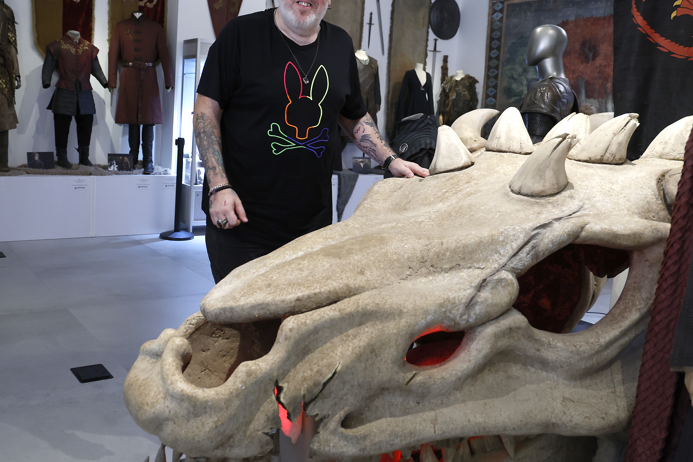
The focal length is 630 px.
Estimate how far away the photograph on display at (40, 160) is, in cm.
675.4
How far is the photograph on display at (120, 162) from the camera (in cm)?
711.7
